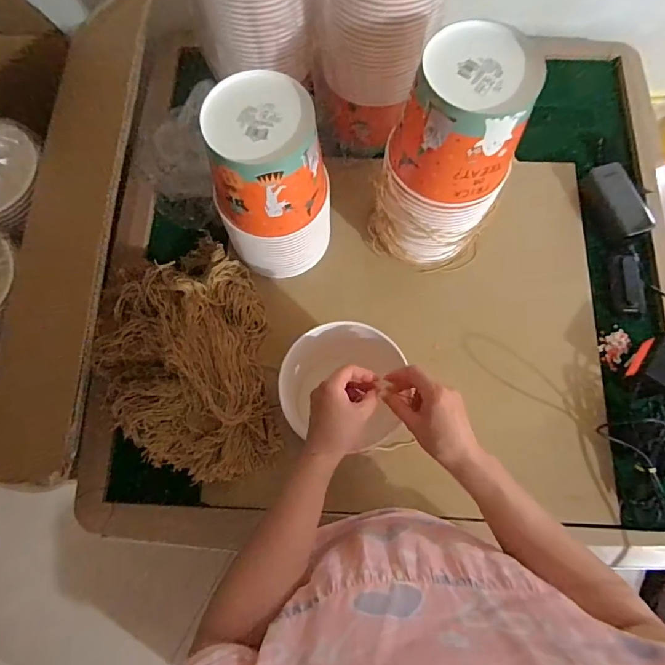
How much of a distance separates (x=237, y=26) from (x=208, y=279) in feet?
1.10

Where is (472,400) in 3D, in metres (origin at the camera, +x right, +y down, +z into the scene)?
(0.224, 0.110, 0.713)

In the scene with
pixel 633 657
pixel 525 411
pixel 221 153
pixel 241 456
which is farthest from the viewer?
pixel 525 411

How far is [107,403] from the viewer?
0.62 metres

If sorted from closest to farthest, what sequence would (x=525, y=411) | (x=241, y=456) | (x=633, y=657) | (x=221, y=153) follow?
(x=633, y=657), (x=221, y=153), (x=241, y=456), (x=525, y=411)

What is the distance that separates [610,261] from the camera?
741mm

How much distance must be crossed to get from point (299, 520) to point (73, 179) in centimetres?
57.3

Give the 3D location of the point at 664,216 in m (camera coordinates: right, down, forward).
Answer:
(0.565, -0.196, 0.782)

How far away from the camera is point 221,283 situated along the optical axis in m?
0.68

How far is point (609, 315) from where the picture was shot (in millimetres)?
736

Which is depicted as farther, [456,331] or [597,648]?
[456,331]

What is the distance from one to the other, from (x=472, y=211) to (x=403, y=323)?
0.20 metres

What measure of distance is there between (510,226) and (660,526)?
48.6 cm

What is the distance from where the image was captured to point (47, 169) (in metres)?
0.62

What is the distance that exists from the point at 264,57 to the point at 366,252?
314mm

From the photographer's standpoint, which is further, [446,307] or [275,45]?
[446,307]

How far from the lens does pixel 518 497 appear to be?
44.1cm

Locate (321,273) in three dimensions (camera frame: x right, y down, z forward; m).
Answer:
(-0.018, -0.095, 0.724)

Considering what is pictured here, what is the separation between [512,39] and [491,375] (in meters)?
0.44

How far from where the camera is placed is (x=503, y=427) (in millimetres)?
698

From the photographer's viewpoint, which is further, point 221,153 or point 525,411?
point 525,411

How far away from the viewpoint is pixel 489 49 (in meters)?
0.51

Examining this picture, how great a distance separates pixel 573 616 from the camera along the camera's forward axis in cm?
32.6
